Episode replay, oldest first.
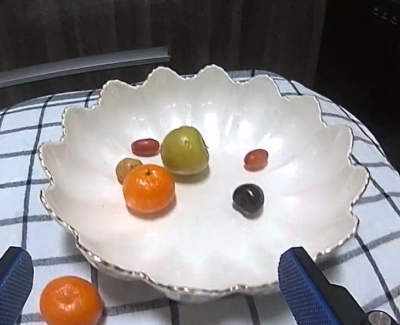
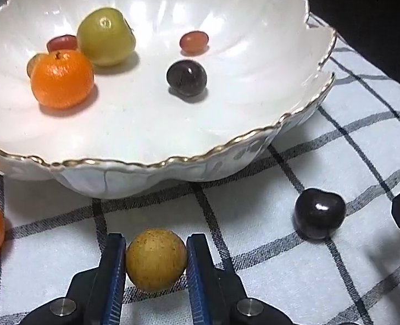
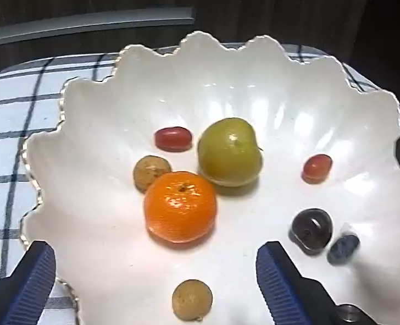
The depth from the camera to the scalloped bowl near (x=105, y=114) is 24.2 cm.
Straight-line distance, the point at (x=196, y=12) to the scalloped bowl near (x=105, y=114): 48.2 cm.
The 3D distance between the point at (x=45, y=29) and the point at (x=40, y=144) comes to 49.6 cm.
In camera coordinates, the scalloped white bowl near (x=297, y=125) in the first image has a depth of 35.6 cm.
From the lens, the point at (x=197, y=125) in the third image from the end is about 39.0 cm away.
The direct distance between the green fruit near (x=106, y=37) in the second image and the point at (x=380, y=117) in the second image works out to 22.5 cm.
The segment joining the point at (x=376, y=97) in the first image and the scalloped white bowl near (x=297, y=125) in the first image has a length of 44.6 cm.
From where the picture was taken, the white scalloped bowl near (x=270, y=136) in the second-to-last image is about 14.1 cm away.
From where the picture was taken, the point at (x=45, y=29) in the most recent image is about 56.4 cm away.
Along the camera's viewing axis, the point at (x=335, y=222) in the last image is 23.5 cm out.
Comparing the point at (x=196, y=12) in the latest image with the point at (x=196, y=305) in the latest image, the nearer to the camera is the point at (x=196, y=305) in the latest image.
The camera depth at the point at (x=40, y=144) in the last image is 18.4 cm.
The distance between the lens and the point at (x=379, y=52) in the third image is 65.4 cm.
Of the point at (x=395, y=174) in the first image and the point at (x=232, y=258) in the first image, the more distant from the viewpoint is the point at (x=395, y=174) in the first image.
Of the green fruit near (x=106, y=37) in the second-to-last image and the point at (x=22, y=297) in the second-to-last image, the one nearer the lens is the point at (x=22, y=297) in the second-to-last image.
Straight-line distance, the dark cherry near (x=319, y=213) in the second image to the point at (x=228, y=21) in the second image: 20.2 cm.
